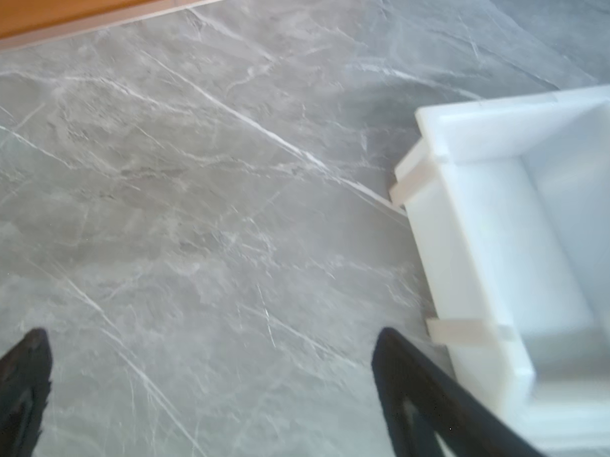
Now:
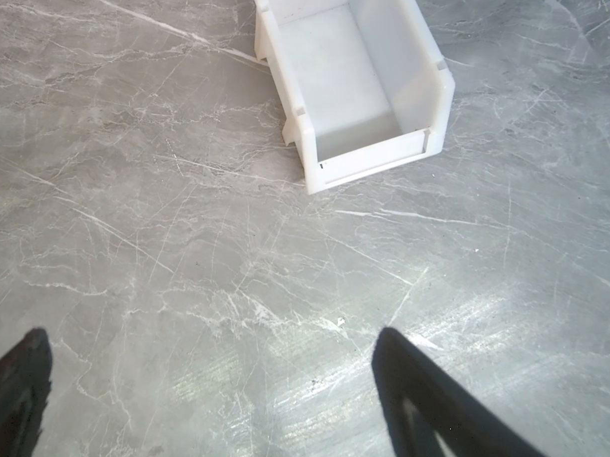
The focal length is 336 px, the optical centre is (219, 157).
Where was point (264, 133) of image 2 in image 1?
[397, 312]
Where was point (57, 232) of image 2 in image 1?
[90, 382]
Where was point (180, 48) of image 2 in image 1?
[289, 167]
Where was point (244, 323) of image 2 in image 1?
out of view
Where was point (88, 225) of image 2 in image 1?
[134, 385]
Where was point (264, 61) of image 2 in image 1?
[402, 209]
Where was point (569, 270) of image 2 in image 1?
out of view
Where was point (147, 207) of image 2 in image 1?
[218, 380]
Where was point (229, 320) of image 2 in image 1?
out of view
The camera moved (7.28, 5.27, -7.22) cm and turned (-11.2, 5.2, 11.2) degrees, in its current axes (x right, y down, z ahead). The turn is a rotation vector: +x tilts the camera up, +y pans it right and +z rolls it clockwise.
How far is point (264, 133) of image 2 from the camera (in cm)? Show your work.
In image 1: (397, 312)
Lens distortion: small, but non-square pixels can throw off triangulation
Depth by eye ≈ 34.0 cm
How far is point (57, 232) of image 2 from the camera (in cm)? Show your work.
In image 1: (90, 382)
Lens distortion: small, but non-square pixels can throw off triangulation
Depth by eye ≈ 33.9 cm
